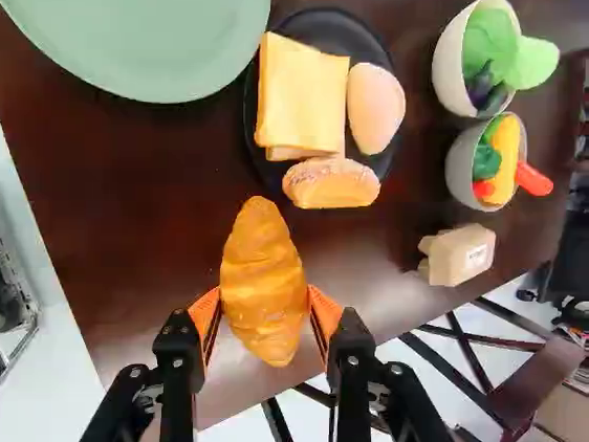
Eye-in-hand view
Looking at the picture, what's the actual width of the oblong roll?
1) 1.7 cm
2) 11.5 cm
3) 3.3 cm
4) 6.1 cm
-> 4
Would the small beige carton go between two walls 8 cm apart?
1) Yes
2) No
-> 2
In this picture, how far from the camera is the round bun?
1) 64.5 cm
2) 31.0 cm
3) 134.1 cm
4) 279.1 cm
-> 2
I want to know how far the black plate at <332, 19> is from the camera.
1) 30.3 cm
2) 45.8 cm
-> 1
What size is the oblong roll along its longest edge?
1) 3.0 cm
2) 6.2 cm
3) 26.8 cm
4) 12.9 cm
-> 4
